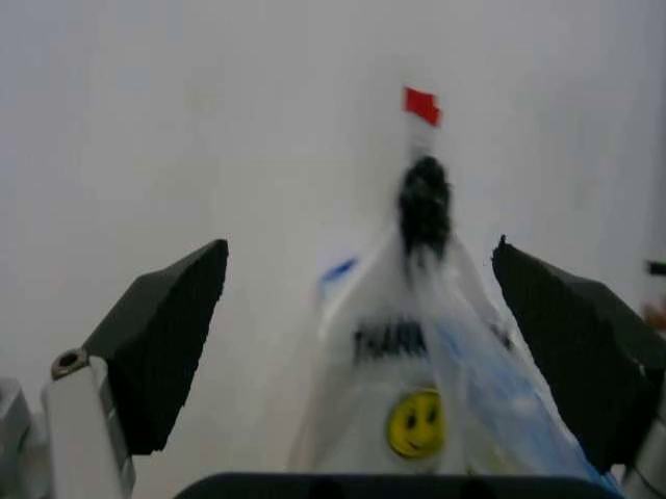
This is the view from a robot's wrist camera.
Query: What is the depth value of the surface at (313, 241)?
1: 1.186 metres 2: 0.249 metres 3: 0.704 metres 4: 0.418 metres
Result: 4
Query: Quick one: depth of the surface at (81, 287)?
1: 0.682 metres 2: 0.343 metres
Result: 2
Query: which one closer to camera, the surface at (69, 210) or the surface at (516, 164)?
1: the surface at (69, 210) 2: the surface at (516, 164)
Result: 1
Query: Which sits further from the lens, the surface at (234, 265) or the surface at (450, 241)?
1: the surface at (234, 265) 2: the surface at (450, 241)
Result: 2
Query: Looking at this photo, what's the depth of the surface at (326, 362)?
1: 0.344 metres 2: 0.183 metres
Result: 1
